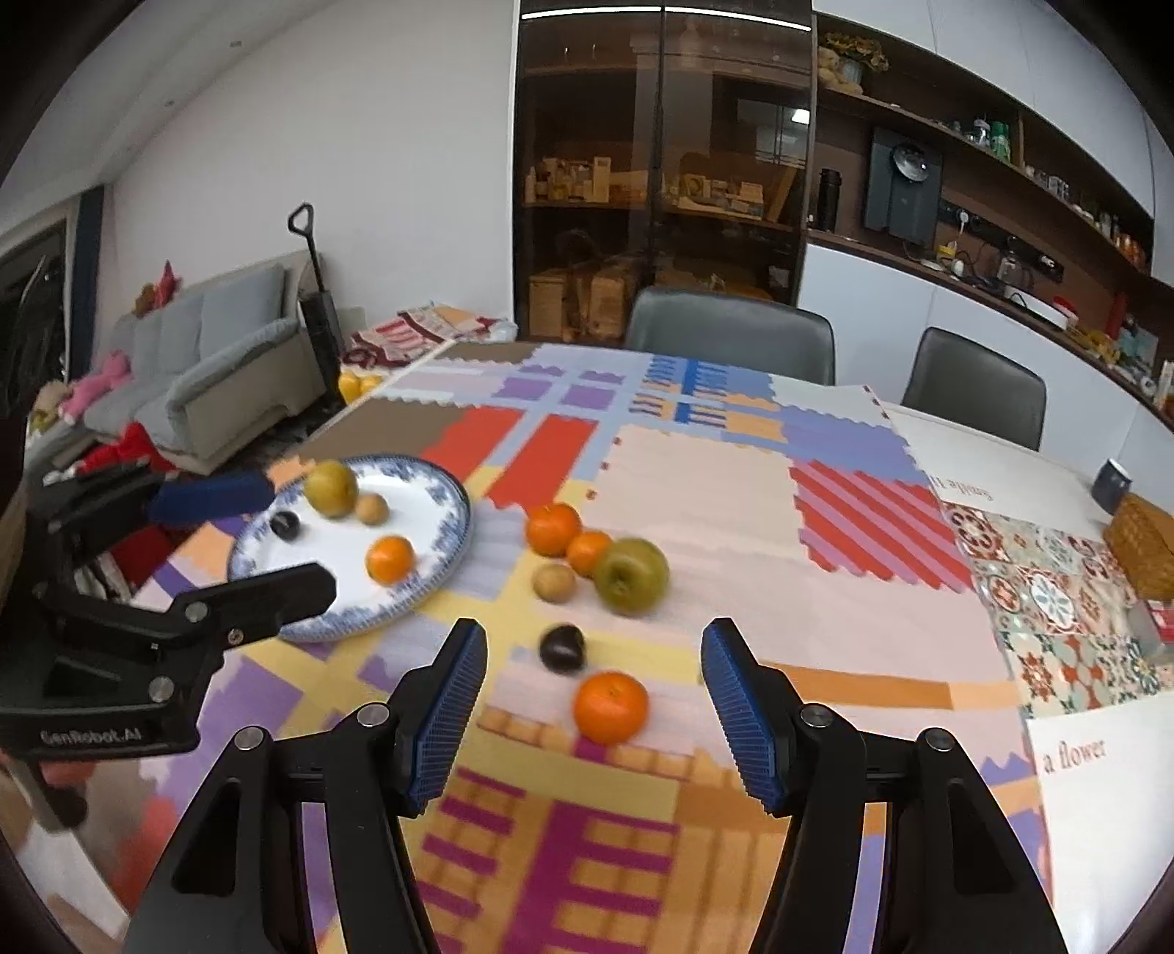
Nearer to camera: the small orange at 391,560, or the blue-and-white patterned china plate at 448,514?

The small orange.

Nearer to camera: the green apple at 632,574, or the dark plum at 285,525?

The green apple.

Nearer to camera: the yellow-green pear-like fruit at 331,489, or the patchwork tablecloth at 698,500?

The yellow-green pear-like fruit.

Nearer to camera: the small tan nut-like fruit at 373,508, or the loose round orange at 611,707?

The loose round orange.

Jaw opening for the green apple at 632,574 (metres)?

Approx. 0.046 m.

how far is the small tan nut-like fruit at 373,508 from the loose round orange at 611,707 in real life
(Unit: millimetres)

Approx. 246 mm.

